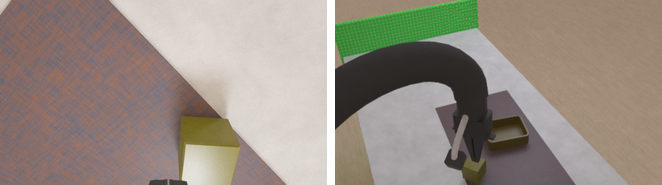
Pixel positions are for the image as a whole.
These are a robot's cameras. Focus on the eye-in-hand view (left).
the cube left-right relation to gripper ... right
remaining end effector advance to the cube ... 8.9 cm
